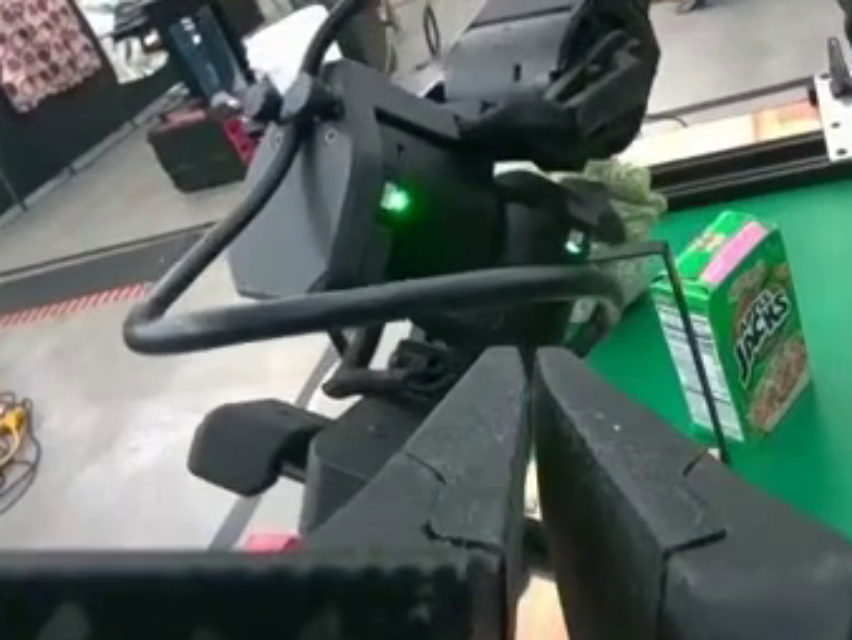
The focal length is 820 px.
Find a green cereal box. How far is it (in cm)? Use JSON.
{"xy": [734, 270], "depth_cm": 44.1}
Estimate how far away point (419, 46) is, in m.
4.794
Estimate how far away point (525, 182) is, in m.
0.299
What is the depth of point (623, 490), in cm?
6.7
